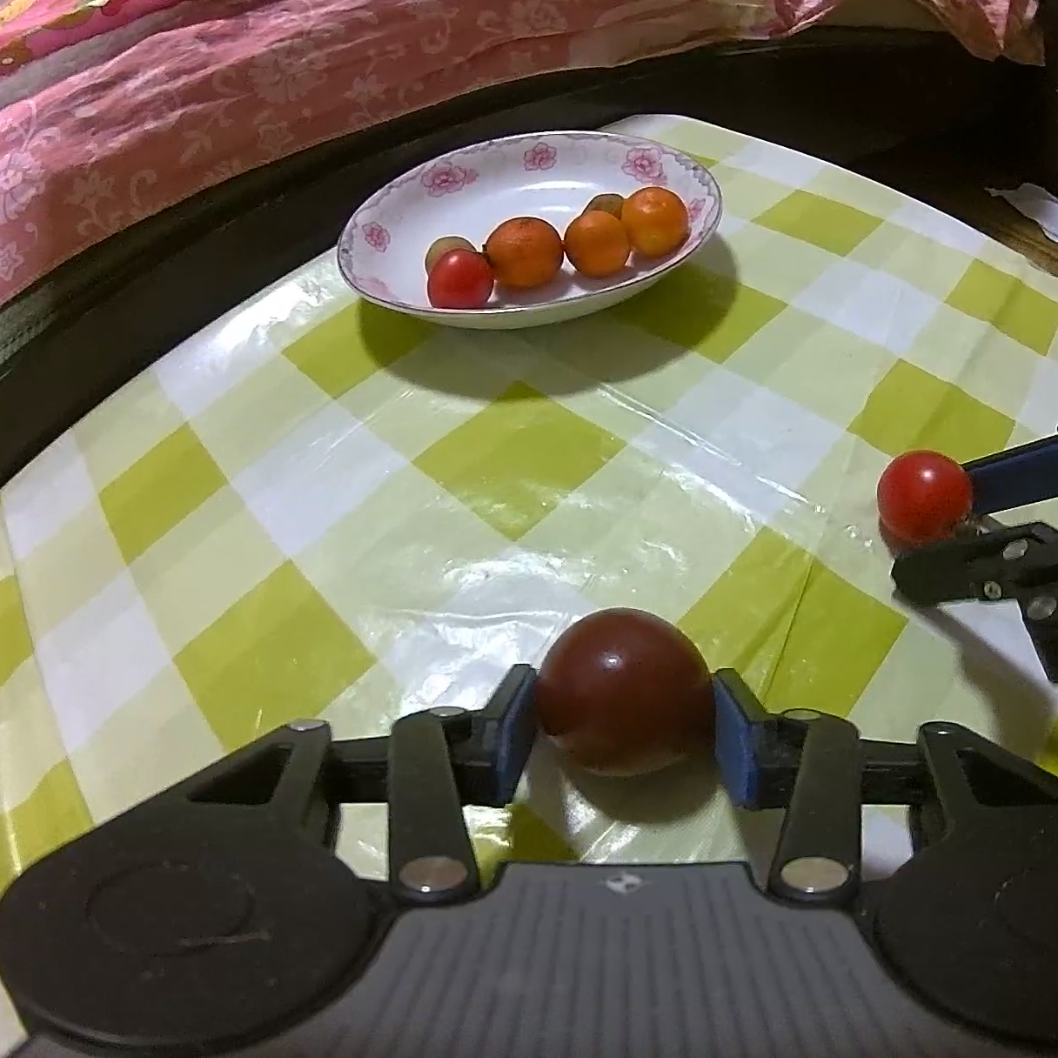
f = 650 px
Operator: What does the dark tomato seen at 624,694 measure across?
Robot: ~0.038 m
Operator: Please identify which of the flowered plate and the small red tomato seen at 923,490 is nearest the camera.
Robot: the small red tomato
